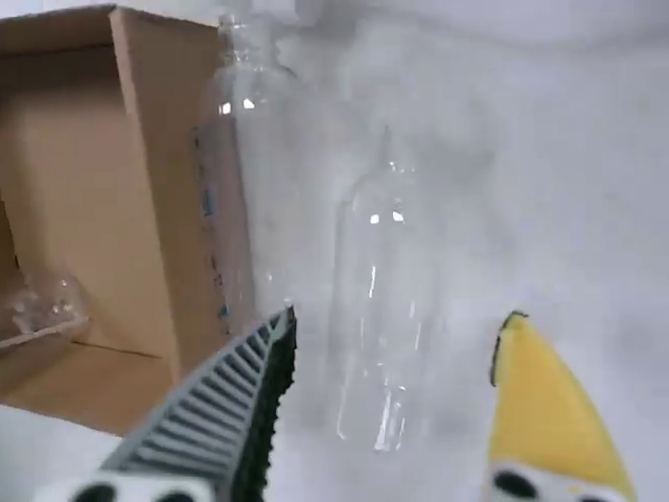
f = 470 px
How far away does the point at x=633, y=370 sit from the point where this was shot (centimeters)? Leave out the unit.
18.1
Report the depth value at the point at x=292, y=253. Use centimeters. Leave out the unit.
22.3
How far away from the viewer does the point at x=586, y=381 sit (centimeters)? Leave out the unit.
18.8
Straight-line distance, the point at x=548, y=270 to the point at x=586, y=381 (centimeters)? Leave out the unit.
4.8
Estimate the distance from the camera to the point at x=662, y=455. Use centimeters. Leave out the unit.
18.5
